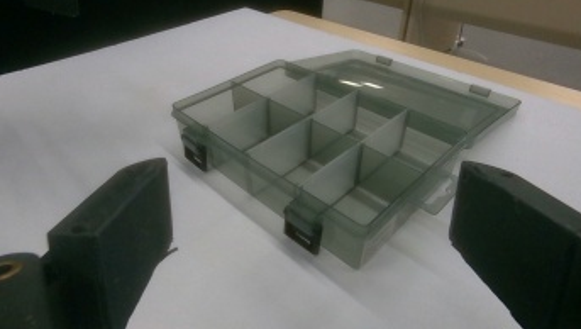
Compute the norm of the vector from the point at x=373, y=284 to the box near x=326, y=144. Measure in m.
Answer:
0.108 m
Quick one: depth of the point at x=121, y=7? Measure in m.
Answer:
0.594 m
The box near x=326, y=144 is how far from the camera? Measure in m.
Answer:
0.281 m
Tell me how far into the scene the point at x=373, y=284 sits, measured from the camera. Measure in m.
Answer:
0.215 m
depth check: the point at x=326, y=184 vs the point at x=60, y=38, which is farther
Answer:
the point at x=60, y=38
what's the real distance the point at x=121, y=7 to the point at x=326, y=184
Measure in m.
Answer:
0.542 m
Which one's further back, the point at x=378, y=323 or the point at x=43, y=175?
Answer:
the point at x=43, y=175
